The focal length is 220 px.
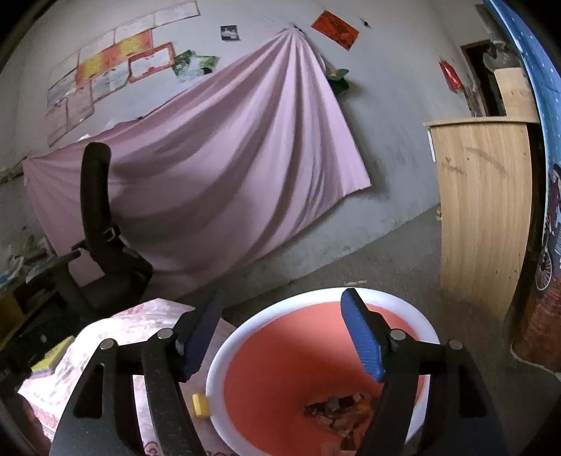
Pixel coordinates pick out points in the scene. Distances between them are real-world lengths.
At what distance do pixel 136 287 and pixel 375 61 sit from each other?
80.20 inches

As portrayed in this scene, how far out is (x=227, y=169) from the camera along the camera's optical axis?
98.0 cm

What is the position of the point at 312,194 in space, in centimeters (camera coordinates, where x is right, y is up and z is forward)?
(18.5, 21.2, 113.4)

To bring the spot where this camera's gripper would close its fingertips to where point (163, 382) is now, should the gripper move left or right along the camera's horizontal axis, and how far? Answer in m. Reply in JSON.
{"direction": "left", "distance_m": 0.037}

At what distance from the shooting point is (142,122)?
79.3 cm

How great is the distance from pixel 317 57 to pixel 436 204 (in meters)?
1.567

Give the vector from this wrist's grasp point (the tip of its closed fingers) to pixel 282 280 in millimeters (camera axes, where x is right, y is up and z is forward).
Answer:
(23, -238, 1126)

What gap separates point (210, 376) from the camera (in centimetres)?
21.7

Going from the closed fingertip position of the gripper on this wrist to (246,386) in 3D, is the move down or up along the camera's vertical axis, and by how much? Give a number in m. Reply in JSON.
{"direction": "down", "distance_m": 0.176}

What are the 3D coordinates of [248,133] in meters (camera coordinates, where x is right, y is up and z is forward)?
(-0.147, 0.493, 0.975)

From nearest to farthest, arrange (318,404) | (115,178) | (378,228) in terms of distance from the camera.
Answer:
(318,404) < (115,178) < (378,228)

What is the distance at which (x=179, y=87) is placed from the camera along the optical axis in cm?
86.3

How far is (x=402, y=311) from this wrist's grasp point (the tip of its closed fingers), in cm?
20.8

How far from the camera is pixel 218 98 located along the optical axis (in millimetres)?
900

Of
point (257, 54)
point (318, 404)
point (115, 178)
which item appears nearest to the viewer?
point (318, 404)

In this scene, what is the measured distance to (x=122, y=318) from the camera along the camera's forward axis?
0.986 ft

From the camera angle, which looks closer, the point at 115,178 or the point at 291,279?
the point at 115,178

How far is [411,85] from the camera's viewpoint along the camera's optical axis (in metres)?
1.265

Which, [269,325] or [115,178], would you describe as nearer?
[269,325]

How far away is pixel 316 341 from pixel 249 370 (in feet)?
0.407

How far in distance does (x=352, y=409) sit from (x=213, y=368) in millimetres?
323

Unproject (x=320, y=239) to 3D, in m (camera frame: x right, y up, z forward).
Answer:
(0.252, -0.033, 1.271)

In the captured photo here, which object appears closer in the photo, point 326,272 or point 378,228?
point 326,272

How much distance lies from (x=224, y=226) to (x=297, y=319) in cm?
80.6

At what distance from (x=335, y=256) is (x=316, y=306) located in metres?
1.049

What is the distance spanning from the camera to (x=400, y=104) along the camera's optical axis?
4.141 ft

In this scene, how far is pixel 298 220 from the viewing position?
3.774ft
